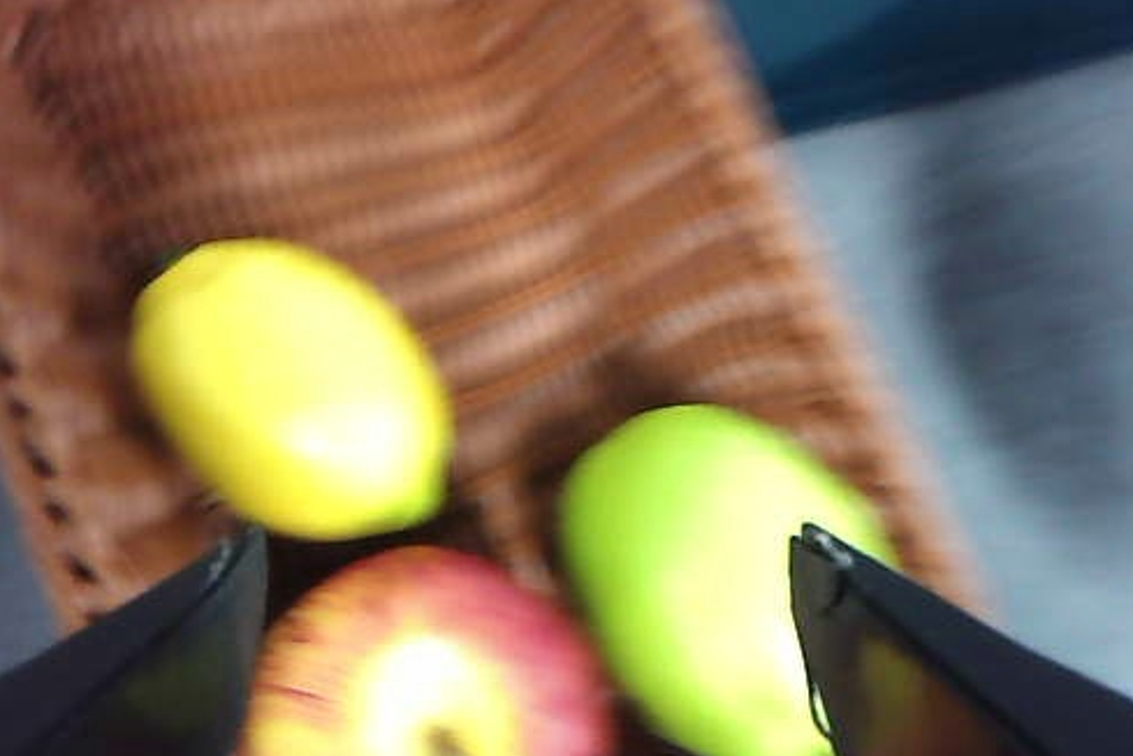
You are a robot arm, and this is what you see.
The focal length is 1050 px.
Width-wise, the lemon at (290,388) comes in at 7.9 centimeters.
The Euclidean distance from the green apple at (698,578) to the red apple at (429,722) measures 6.6 centimeters.
